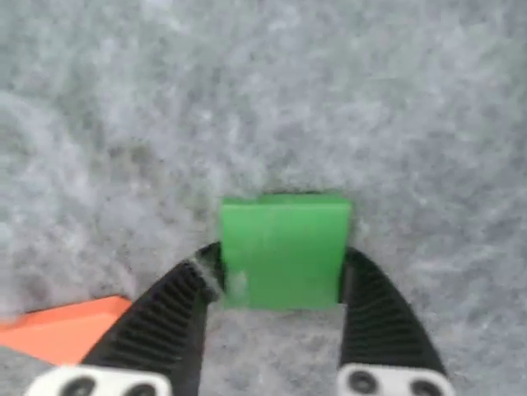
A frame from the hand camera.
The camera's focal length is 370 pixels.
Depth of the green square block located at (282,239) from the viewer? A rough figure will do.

Somewhere near 0.10 m.

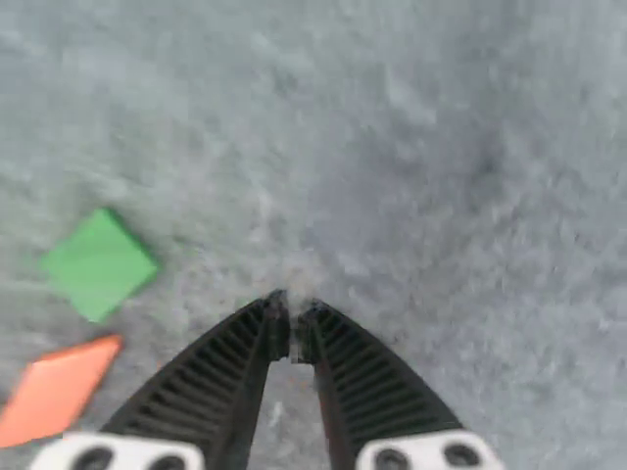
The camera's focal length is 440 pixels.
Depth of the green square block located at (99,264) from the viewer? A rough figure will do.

Somewhere near 0.18 m.

